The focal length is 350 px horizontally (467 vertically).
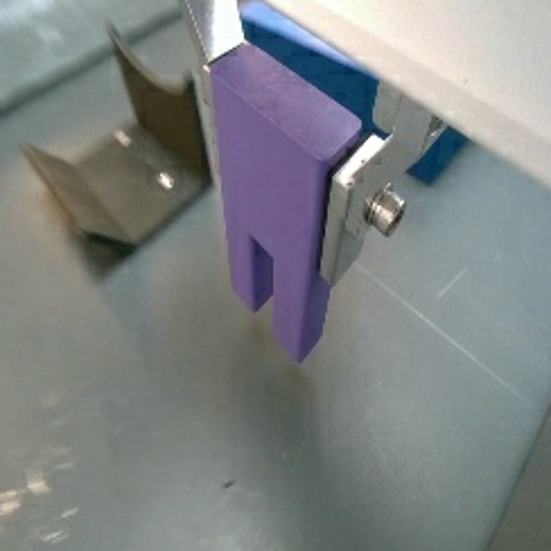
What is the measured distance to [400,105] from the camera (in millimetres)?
94

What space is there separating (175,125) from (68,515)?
0.711 feet

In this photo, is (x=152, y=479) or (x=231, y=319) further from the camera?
(x=231, y=319)

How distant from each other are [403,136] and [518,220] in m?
0.211

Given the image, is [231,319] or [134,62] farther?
[134,62]

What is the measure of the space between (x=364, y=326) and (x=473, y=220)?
4.33 inches

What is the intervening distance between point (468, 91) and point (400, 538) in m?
0.155

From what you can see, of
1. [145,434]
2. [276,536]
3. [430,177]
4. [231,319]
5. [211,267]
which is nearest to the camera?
[276,536]

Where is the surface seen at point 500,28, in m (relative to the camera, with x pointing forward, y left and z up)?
(0.060, -0.038, 0.032)

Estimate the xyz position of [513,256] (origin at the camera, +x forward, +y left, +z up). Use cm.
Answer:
(24.0, -16.1, 1.0)

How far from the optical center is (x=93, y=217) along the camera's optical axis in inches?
9.97

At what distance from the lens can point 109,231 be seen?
0.823 feet

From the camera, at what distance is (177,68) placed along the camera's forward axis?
1.350 ft

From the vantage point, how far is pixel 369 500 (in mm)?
173

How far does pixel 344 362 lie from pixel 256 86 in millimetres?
134

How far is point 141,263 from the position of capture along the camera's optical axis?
26.2 centimetres

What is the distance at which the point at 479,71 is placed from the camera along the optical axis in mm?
65

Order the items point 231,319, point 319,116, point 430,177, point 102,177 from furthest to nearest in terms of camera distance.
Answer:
1. point 102,177
2. point 430,177
3. point 231,319
4. point 319,116

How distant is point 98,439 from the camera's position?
198mm

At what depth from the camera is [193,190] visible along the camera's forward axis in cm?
28.9

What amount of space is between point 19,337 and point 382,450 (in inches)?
9.49

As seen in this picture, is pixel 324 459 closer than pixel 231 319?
Yes

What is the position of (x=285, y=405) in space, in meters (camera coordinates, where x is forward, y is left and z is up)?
(0.200, -0.006, -0.055)
